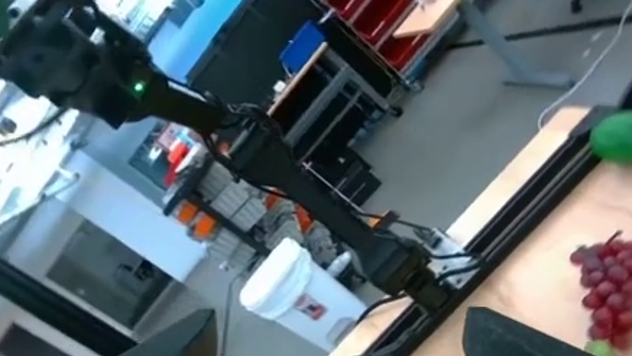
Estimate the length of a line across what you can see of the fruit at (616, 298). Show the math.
Physical size ≈ 11.6 cm
Endpoints: (604, 242), (627, 345)
Apparent size = √((627 − 604)² + (345 − 242)²) = 106 px
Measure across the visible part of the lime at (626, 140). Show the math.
Physical size ≈ 6.5 cm
Endpoints: (626, 112), (626, 164)
Apparent size = 164 − 112 = 52 px
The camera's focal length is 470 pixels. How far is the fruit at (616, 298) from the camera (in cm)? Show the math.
Distance from the camera = focal length × physical size ÷ apparent size = 470 × 11.6 ÷ 106 = 51.4 cm
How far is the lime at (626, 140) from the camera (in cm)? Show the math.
Distance from the camera = focal length × physical size ÷ apparent size = 470 × 6.5 ÷ 52 = 58.8 cm
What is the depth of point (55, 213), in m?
5.066
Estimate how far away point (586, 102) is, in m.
2.192
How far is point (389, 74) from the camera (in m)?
4.315
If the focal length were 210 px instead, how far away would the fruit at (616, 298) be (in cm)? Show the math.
Distance from the camera = focal length × physical size ÷ apparent size = 210 × 11.6 ÷ 106 = 23.0 cm
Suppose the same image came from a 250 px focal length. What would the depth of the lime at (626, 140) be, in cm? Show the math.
Distance from the camera = focal length × physical size ÷ apparent size = 250 × 6.5 ÷ 52 = 31.2 cm
